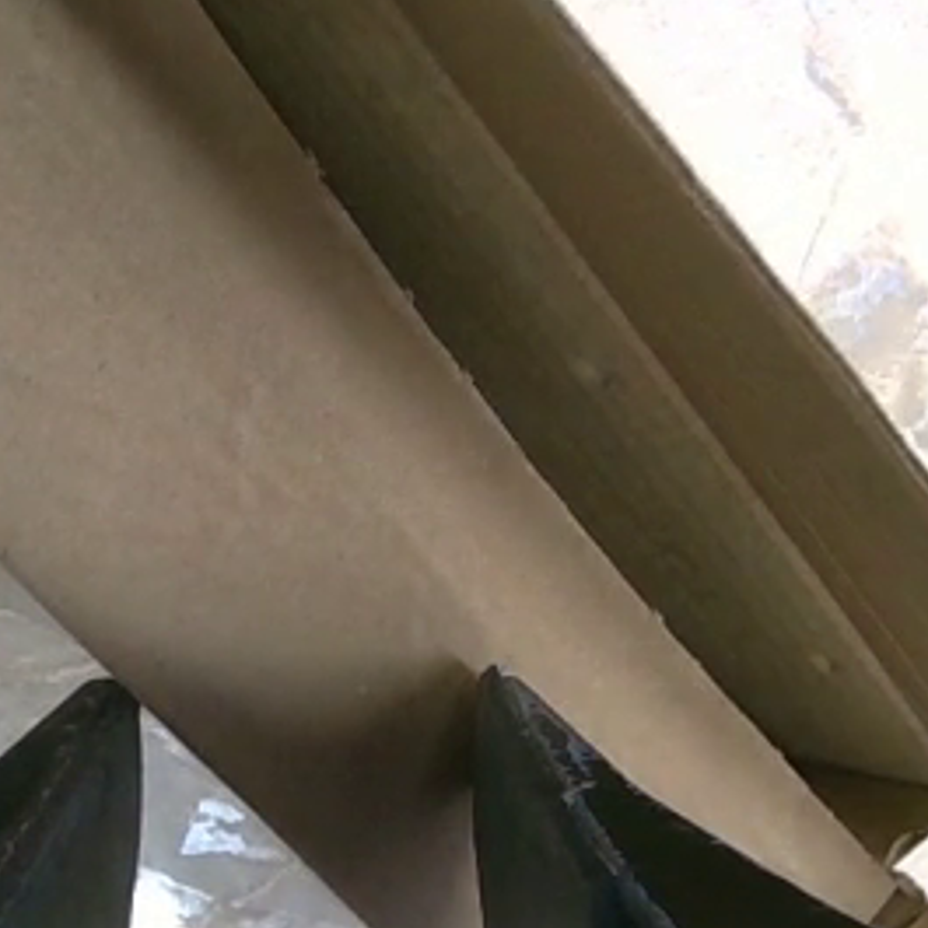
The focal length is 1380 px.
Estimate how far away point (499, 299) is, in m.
0.145
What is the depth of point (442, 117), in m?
0.131
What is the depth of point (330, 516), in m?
0.140
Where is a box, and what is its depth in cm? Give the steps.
Location: (50, 29)
Endpoints: (99, 656), (653, 130)
Apparent span = sqrt((653 - 99)^2 + (656 - 130)^2) = 764 px
Physical span: about 6.9 cm
Depth = focal length * physical span / apparent span = 1380 * 6.9 / 764 = 12.5 cm
